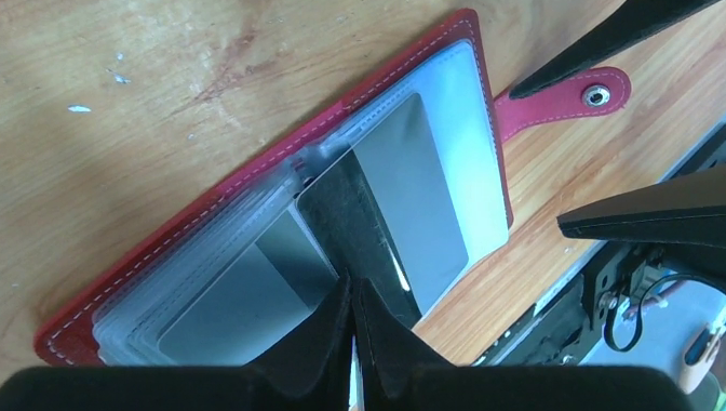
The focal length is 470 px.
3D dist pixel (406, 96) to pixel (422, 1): 3.0 centimeters
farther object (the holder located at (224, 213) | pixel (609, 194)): pixel (609, 194)
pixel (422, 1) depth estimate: 14.7 centimeters
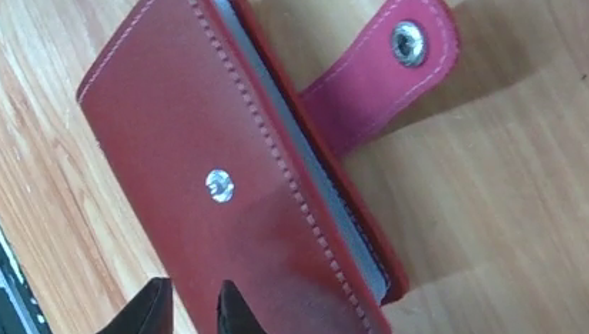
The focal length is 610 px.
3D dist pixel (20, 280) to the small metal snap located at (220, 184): 18.2 centimeters
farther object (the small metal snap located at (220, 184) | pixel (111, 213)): pixel (111, 213)
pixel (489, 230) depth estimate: 15.5 centimeters
